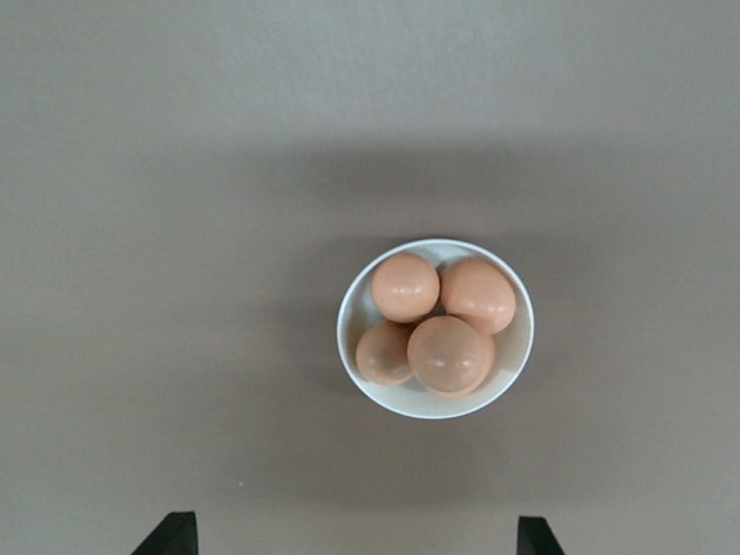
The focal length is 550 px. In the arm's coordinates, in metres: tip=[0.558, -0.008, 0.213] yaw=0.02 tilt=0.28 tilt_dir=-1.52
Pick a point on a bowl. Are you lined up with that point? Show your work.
Bowl: at (409, 398)
Where the gripper would land: (374, 306)
Error right in the image ≈ 0.022 m
Error up in the image ≈ -0.062 m
Image right, in the arm's axes = (cos(yaw), sin(yaw)) = (cos(0.02), sin(0.02)) = (1.000, 0.020)
Image up, in the arm's axes = (-sin(yaw), cos(yaw)) = (-0.020, 1.000)
Move = error right × image right + error up × image up = 0.022 × (1.000, 0.020) + (-0.062) × (-0.020, 1.000) = (0.023, -0.062) m
Target = tip + move = (0.558, -0.008) + (0.023, -0.062) = (0.581, -0.070) m
Distance to move = √(0.023² + (-0.062)²) = 0.066 m
Lined up (within 0.02 m)? 0.066 ≥ 0.02, so no
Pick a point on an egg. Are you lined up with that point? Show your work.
Egg: at (405, 285)
Where the gripper would land: (374, 306)
Error right in the image ≈ 0.018 m
Error up in the image ≈ 0.021 m
Image right, in the arm's axes = (cos(yaw), sin(yaw)) = (cos(0.02), sin(0.02)) = (1.000, 0.020)
Image up, in the arm's axes = (-sin(yaw), cos(yaw)) = (-0.020, 1.000)
Move = error right × image right + error up × image up = 0.018 × (1.000, 0.020) + 0.021 × (-0.020, 1.000) = (0.018, 0.021) m
Target = tip + move = (0.558, -0.008) + (0.018, 0.021) = (0.576, 0.013) m
Distance to move = √(0.018² + 0.021²) = 0.028 m
Lined up (within 0.02 m)? 0.028 ≥ 0.02, so no
